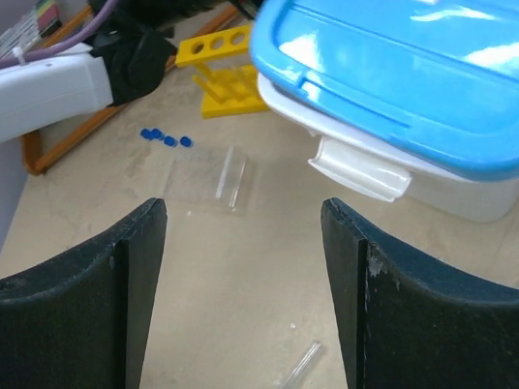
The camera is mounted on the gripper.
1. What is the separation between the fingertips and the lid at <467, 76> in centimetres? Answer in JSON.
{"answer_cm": 20}
